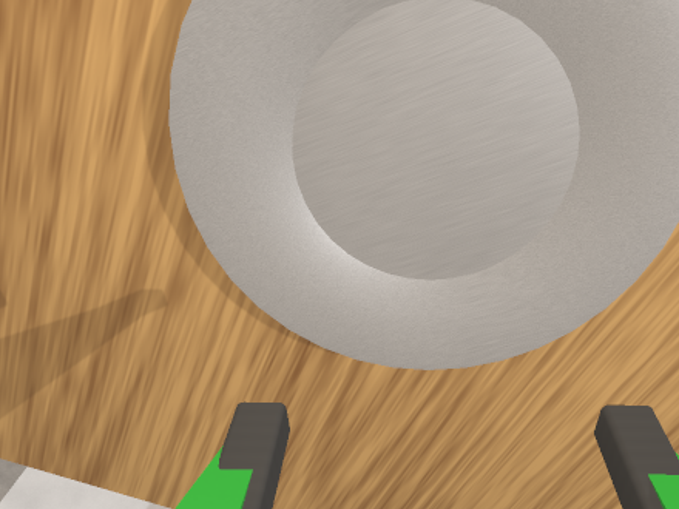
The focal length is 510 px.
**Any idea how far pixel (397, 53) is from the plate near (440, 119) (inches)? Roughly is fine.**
1 in

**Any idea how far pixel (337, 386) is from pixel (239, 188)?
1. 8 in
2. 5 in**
2. 5 in

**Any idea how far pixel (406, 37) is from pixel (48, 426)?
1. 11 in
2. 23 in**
1. 11 in

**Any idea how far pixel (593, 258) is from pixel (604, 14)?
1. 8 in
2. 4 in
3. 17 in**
2. 4 in

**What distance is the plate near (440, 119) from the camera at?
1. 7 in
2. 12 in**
1. 7 in

